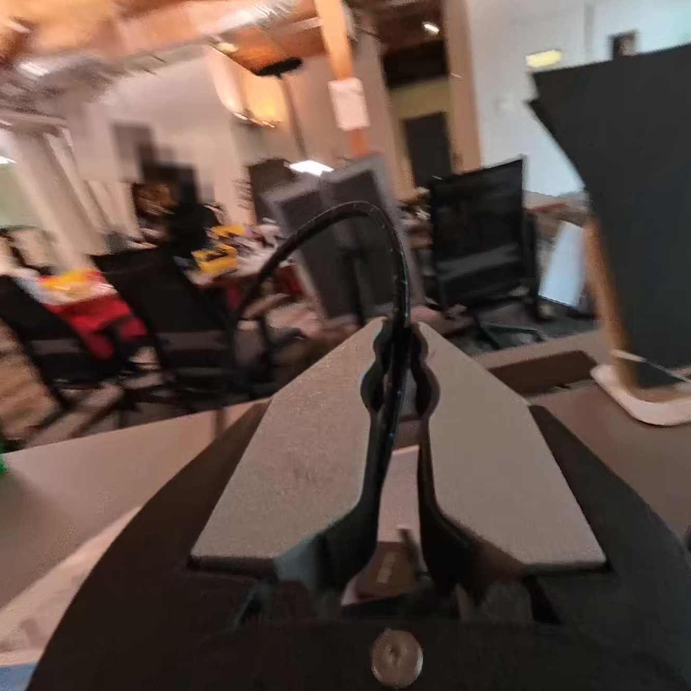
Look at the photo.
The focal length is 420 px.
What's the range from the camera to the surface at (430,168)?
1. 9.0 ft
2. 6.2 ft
1.

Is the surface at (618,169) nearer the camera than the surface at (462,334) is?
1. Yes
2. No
1.

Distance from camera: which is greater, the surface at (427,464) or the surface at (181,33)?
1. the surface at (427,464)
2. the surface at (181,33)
2.

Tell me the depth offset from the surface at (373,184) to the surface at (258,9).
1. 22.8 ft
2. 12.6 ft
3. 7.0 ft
2.

